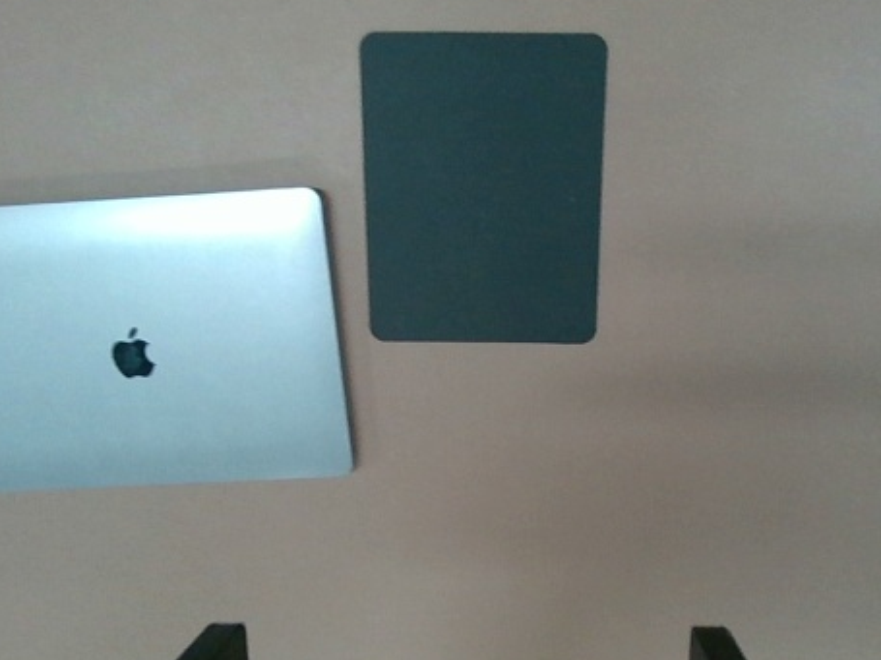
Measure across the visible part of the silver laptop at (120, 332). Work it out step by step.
Actual size ≈ 21.2 cm
Edge pixels: (112, 199), (130, 483)
Size in the image = √((130 − 112)² + (483 − 199)²) = 285 px
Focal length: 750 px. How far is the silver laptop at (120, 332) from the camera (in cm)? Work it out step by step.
Depth = focal length × actual size / size in the image = 750 × 21.2 / 285 = 55.8 cm
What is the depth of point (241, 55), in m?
0.495
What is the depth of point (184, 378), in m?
0.547
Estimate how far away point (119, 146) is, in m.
0.512
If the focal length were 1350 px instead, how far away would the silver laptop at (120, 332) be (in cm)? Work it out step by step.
Depth = focal length × actual size / size in the image = 1350 × 21.2 / 285 = 100.4 cm
